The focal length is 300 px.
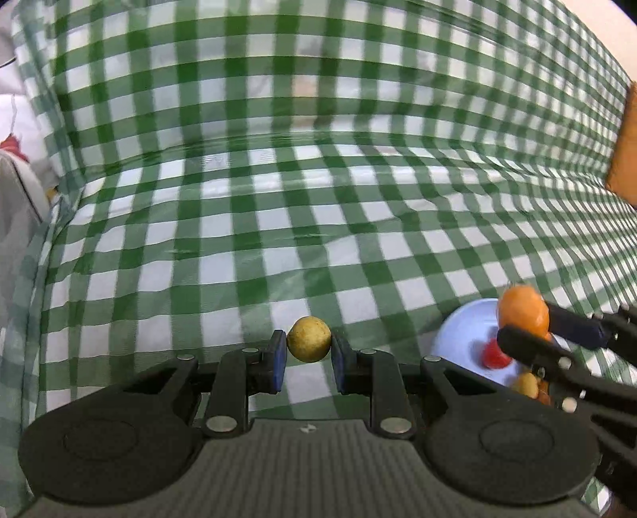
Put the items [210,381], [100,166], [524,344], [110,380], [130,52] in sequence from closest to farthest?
1. [210,381]
2. [524,344]
3. [110,380]
4. [130,52]
5. [100,166]

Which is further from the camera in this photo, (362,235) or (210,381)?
(362,235)

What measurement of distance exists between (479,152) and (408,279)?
1.174 ft

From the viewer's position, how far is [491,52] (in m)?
0.328

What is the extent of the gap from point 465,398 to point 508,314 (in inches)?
3.95

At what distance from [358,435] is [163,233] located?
0.936 feet

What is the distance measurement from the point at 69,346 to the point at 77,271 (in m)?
0.082

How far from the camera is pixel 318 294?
265mm

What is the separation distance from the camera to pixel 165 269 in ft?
0.835

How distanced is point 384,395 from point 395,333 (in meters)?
0.190

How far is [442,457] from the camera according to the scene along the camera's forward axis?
46 millimetres

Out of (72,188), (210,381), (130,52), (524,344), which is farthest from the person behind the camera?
(72,188)

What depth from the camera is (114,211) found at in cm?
29.3

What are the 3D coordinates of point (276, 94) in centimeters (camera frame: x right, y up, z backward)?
(-4.5, 22.4, -33.9)

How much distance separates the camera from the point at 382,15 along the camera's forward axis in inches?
11.12

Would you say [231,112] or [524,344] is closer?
[524,344]

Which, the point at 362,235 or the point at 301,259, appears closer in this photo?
the point at 301,259

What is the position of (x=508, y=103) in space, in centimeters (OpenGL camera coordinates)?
(36.6, 30.0, -39.7)

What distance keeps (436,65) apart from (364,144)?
0.588 feet

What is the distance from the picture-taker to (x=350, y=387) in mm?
95

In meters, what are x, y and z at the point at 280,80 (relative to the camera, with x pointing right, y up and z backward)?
(-0.040, 0.239, -0.327)

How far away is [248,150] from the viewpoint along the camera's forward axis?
1.227 feet

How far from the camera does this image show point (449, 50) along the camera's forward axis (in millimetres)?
329
